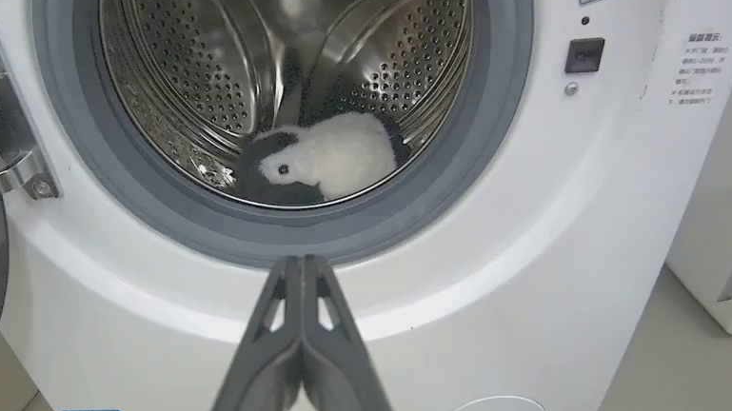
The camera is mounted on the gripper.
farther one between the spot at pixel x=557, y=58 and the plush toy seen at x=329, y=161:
the plush toy seen at x=329, y=161
